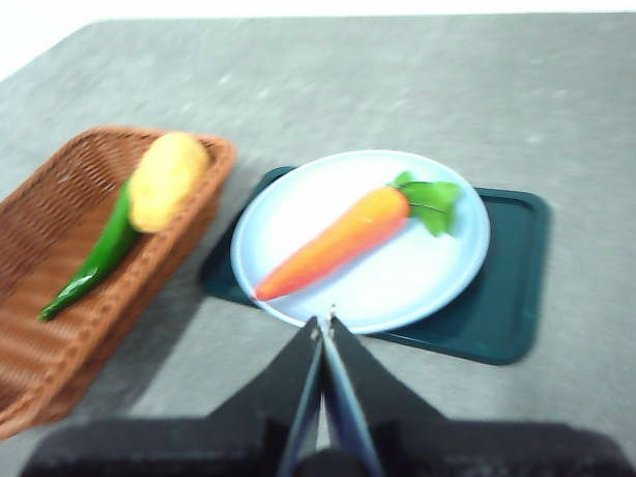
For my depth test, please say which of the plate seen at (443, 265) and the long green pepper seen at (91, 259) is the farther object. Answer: The long green pepper, it's more distant.
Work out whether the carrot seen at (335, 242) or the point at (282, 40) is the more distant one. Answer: The point at (282, 40) sits farther back.
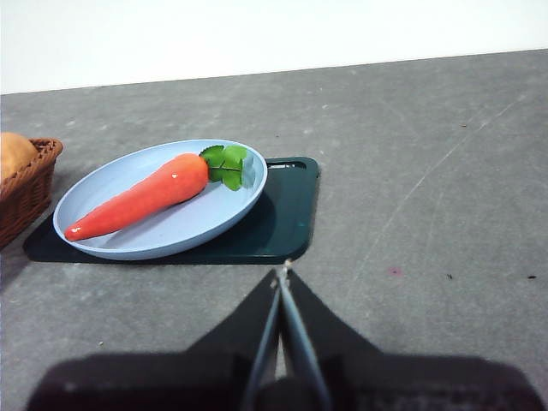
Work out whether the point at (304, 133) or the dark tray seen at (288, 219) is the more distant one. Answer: The point at (304, 133) sits farther back.
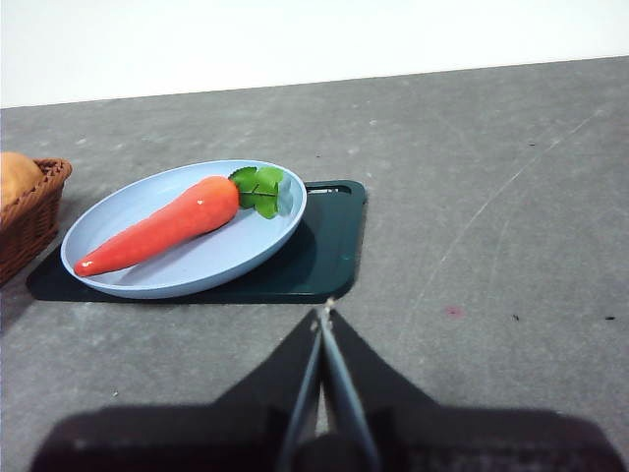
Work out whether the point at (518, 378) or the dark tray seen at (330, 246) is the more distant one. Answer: The dark tray seen at (330, 246) sits farther back.
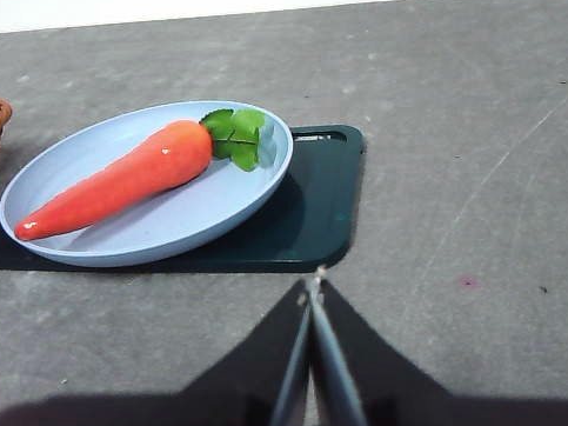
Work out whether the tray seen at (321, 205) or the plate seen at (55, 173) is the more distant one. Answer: The plate sits farther back.
